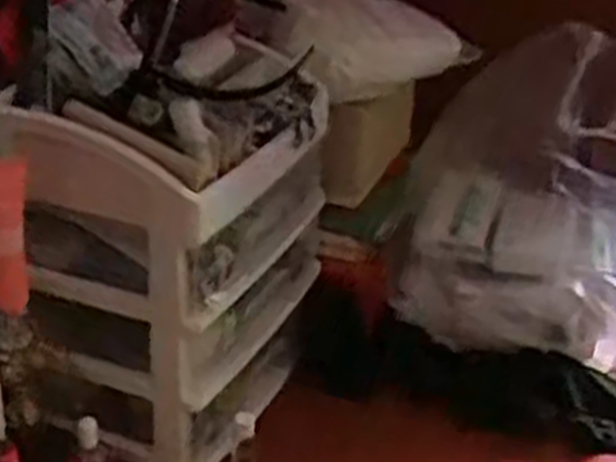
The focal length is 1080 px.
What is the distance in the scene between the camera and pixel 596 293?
91.3 cm

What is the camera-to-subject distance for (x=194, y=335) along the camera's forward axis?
2.444 ft

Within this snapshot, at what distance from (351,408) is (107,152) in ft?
0.94

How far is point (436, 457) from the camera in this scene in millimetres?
817

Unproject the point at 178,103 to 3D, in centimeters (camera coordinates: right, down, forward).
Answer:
(-8.7, -8.5, 72.5)

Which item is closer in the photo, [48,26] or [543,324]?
[48,26]

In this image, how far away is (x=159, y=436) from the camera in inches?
31.60

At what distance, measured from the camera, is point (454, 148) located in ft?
3.41

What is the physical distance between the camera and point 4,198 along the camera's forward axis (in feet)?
2.27

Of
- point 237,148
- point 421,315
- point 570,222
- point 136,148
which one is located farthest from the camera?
point 421,315

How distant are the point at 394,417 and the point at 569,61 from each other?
347 mm

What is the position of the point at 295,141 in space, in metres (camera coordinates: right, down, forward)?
(-0.009, -0.067, 0.818)

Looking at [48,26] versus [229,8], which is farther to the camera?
[229,8]

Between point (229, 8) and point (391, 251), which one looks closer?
point (229, 8)

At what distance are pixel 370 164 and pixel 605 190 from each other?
0.26 meters

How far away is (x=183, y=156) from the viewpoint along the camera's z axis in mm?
713

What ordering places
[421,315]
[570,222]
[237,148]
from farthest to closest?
[421,315] → [570,222] → [237,148]

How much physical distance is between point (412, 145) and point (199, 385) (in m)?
0.38

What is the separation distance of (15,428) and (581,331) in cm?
47.8

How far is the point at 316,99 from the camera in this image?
35.29 inches

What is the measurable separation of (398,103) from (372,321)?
7.91 inches

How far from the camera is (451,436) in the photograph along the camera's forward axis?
83.8 cm

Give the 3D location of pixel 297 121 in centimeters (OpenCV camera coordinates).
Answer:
(-0.8, -8.1, 80.4)
